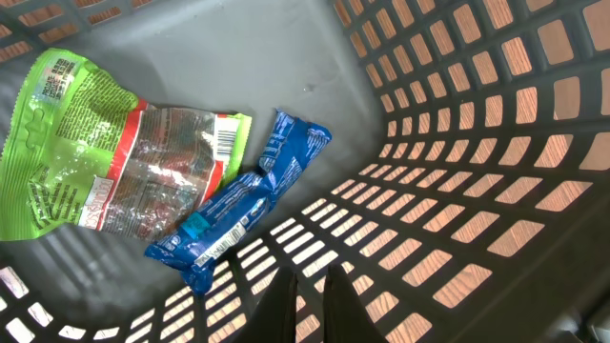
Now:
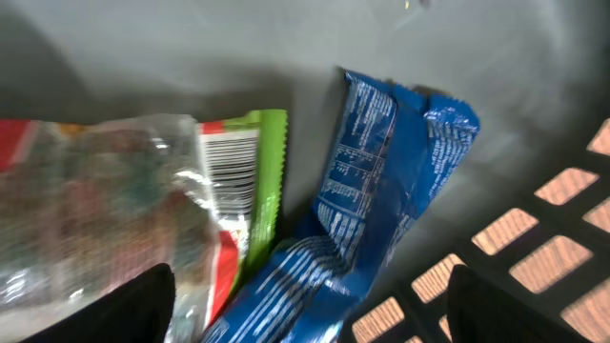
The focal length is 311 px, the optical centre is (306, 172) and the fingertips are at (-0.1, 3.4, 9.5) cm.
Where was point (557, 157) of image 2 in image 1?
[367, 160]
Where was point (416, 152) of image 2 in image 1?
[300, 137]
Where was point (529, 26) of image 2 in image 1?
[354, 107]
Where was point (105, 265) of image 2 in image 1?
[167, 160]
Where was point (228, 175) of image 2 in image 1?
[224, 135]
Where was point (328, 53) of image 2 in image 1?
[271, 102]
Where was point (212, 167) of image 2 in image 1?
[218, 131]
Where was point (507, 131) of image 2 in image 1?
[349, 150]
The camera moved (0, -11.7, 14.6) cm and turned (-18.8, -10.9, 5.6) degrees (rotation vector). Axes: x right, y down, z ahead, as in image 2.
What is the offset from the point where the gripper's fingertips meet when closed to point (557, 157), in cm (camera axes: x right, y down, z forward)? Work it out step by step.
Match in image 1: (367, 160)
Lens distortion: small
With the camera's turn undone = (367, 160) rotated by (18.8, 10.9, -5.6) degrees = (432, 38)
Disparity in x = 432 − 557 = -125 px
Pixels from centre = 432 − 306 = 126 px
Depth = (focal length × move right − pixels from centre × move ahead) / disparity = (311 × 0 − 126 × 14.6) / (-125) = (0 − 1839.6) / (-125) = -1839.6 / (-125) = 14.7 cm
Right of the camera = (x − centre x) × depth / focal length = (557 − 306) × 14.7 / 311 = 11.9 cm
Down from the camera = (y − centre y) × depth / focal length = (157 − 172) × 14.7 / 311 = -0.7 cm
Offset = (right, down, depth) − fingertips = (11.9, -0.7, 14.7) − (-0.1, 3.4, 9.5) = (12.0, -4.1, 5.2) cm
Between the fingers? no
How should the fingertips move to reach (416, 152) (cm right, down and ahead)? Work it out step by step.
Match in image 1: (300, 137)
Lens distortion: small
With the camera's turn undone = (300, 137) rotated by (18.8, 10.9, -5.6) degrees = (353, 22)
Disparity in y = 22 − 152 = -130 px
Pixels from centre = 22 − 172 = -150 px
Depth = (focal length × move down − pixels from centre × move ahead) / disparity = (311 × (-11.7) − (-150) × 14.6) / (-130) = (-3638.7 − (-2190)) / (-130) = -1448.7 / (-130) = 11.1 cm
Right of the camera = (x − centre x) × depth / focal length = (416 − 306) × 11.1 / 311 = 3.9 cm
Down from the camera = (y − centre y) × depth / focal length = (152 − 172) × 11.1 / 311 = -0.7 cm
Offset = (right, down, depth) − fingertips = (3.9, -0.7, 11.1) − (-0.1, 3.4, 9.5) = (4.0, -4.1, 1.6) cm
Between the fingers? no
